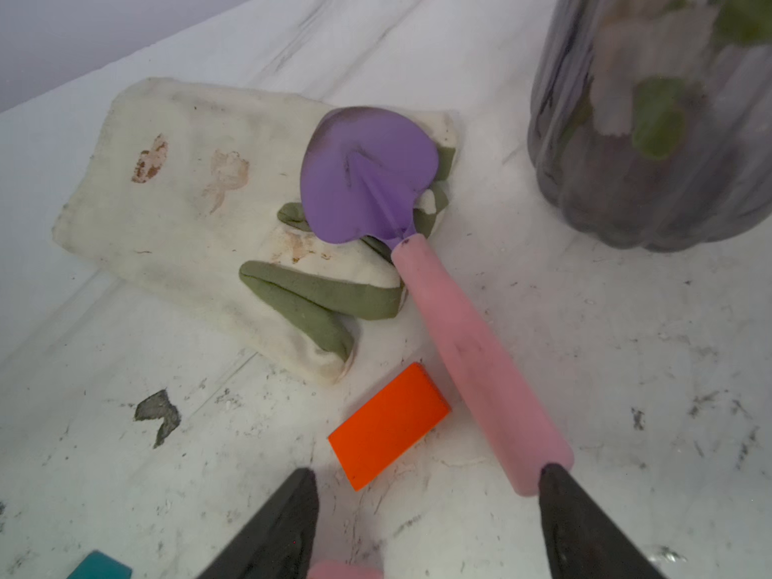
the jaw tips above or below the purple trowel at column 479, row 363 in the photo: Below
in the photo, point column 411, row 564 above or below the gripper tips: Below
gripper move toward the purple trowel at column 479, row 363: Right by 0.022m, then up by 0.008m, then forward by 0.039m
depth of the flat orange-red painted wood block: 0.143m
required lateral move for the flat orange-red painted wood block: Left
